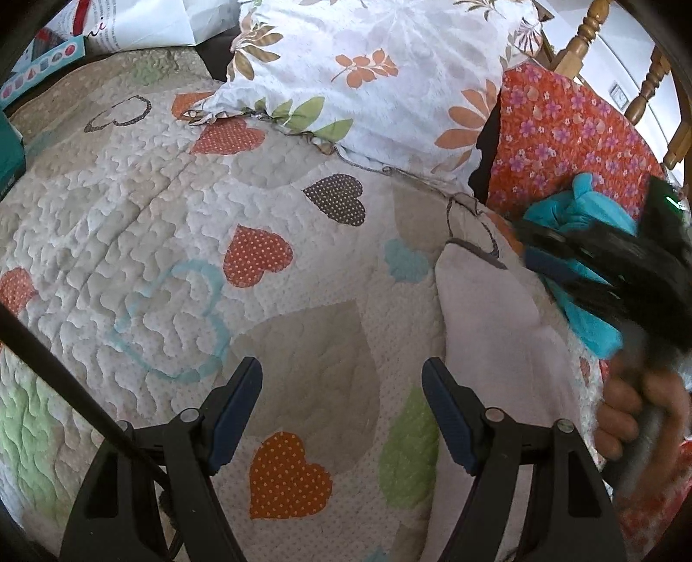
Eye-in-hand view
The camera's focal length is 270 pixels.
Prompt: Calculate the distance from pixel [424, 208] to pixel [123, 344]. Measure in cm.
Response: 34.8 centimetres

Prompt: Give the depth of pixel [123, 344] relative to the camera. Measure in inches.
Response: 5.2 inches

